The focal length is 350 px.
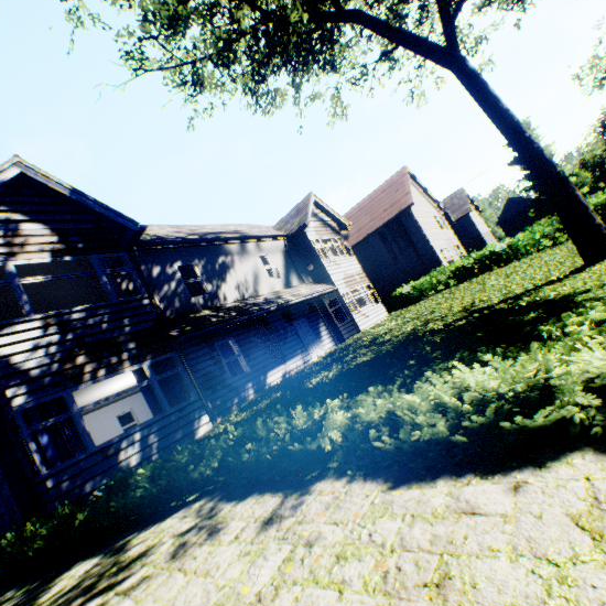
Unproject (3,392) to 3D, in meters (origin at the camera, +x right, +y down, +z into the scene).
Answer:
(-6.49, 1.96, 7.33)

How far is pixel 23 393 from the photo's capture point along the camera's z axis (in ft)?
24.2

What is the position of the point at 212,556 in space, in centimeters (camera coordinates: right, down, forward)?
(-91, 255, 339)

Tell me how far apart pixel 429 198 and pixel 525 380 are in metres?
37.0

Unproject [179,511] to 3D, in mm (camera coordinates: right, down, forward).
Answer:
(-1830, 3083, 4992)

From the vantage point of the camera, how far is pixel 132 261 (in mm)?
12355

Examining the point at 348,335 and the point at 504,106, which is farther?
the point at 348,335

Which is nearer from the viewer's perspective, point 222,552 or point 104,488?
point 222,552

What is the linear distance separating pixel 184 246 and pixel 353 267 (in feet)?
36.8

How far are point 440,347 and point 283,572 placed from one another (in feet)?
17.3

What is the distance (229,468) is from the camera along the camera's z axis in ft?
17.6

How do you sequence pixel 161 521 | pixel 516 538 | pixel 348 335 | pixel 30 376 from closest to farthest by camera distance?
1. pixel 516 538
2. pixel 161 521
3. pixel 30 376
4. pixel 348 335

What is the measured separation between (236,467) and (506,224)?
180ft

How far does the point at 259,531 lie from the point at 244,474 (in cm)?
170

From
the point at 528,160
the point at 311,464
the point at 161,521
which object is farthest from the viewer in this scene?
the point at 528,160

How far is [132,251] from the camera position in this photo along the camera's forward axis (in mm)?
12533

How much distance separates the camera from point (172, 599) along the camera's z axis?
9.70 feet

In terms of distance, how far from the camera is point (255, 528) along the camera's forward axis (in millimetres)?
3598

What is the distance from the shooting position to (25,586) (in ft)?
17.7

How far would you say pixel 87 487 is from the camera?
738 cm

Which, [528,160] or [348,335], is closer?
[528,160]

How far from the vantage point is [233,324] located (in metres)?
12.5

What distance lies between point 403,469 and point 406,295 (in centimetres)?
2424
